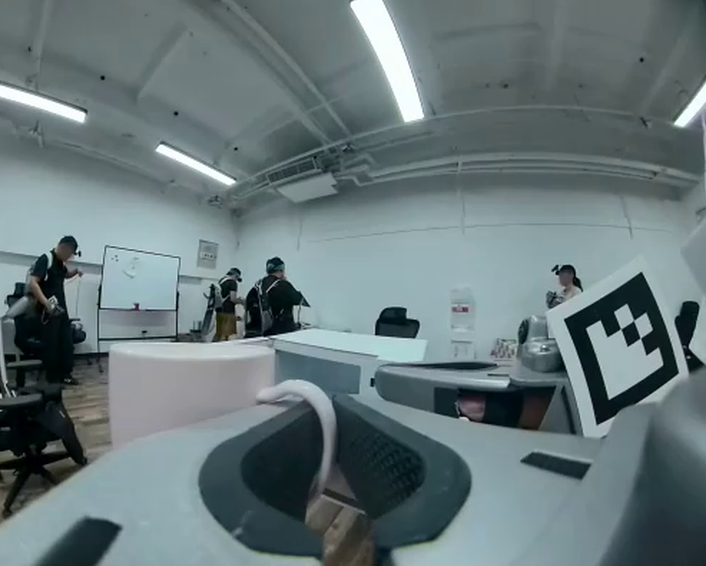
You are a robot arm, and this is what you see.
Q: Estimate the distance from the camera to the spot at pixel 297,125.
A: Approx. 2.56 meters.
Q: Does the spot at pixel 168,208 or the spot at pixel 481,323 sit farther from the camera?
A: The spot at pixel 168,208.
Q: How far into the scene is the spot at pixel 398,218, counting from the camera?
A: Approx. 3.09 meters.
Q: What's the 3D distance the spot at pixel 168,208 to the spot at pixel 350,297?
A: Approx. 3.70 meters.
Q: Give the depth of the spot at pixel 272,90 relative to the camera.
A: Approx. 1.82 meters.
